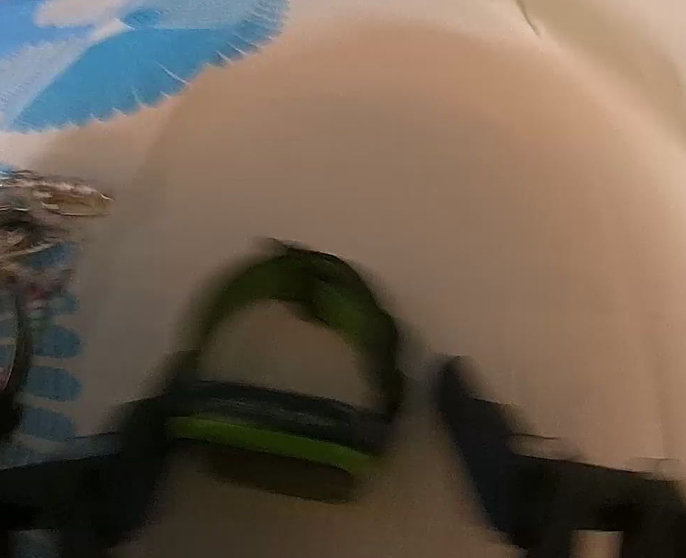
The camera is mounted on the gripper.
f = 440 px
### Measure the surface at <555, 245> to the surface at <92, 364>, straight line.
approx. 17.4 cm

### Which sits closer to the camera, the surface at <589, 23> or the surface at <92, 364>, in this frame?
the surface at <92, 364>

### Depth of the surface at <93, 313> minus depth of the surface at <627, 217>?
approx. -3.9 cm

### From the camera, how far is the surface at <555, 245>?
approx. 15.9 cm

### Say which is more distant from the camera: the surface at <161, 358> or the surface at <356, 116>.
the surface at <356, 116>

